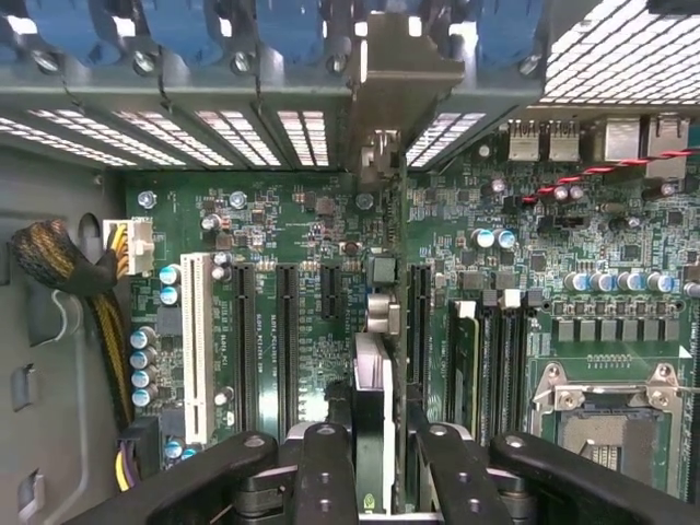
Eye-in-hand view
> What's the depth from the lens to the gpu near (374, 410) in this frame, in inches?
5
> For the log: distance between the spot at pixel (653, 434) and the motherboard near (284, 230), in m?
0.21
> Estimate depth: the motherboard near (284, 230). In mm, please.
200
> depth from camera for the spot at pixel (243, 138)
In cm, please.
13
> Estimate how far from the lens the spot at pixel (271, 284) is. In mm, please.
201
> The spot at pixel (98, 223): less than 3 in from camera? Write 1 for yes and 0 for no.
0
